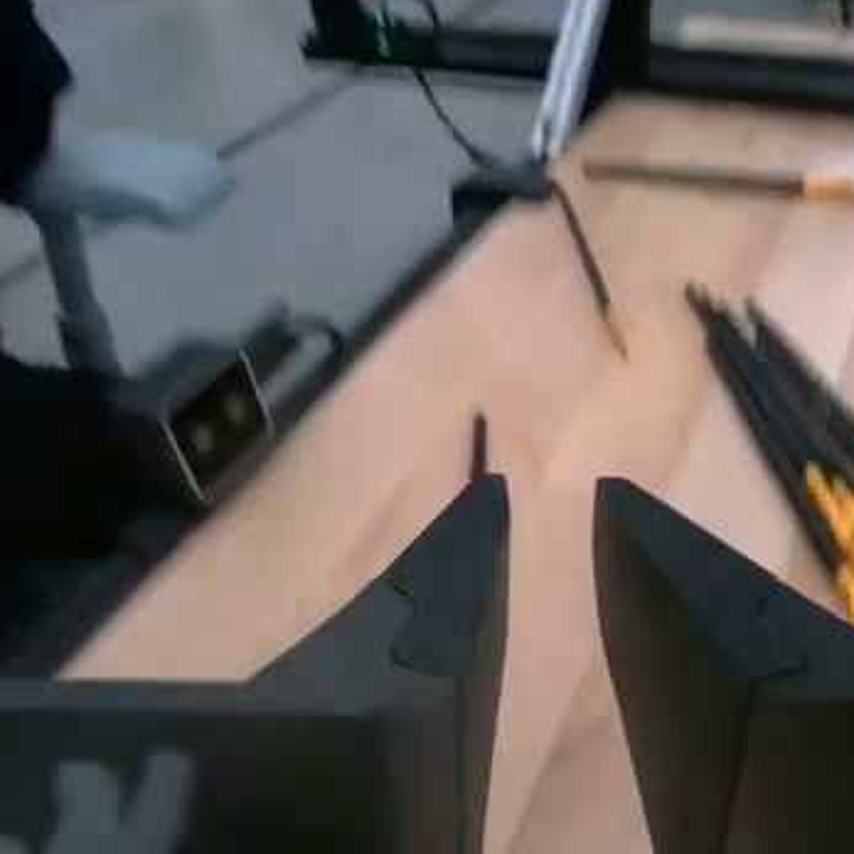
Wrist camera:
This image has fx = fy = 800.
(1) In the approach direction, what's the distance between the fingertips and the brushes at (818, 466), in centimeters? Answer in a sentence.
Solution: The gripper's remaining advance to be level with the brushes at (818, 466) is 16.6 centimeters.
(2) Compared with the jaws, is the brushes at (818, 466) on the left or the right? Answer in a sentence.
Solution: For alignment with the brushes at (818, 466), the direction of travel is right.
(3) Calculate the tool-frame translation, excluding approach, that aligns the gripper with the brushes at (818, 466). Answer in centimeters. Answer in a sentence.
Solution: The in-plane displacement from the gripper axis to the brushes at (818, 466) amounts to 10.9 centimeters right and 6.1 centimeters down.
